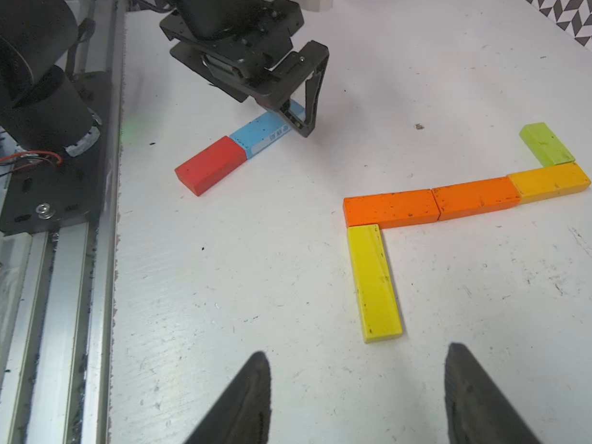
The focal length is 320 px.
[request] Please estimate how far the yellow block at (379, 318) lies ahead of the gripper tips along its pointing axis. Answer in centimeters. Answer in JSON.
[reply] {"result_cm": 11.5}
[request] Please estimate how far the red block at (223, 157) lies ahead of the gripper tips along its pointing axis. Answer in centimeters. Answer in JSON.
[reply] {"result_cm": 23.7}
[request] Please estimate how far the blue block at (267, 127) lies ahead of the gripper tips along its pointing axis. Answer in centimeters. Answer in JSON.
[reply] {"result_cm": 28.0}
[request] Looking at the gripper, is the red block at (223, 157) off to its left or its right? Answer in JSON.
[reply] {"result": "left"}
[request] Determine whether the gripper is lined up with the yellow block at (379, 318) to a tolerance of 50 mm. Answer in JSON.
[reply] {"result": false}
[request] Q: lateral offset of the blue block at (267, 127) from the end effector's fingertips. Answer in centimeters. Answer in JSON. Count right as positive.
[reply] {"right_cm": -7.7}
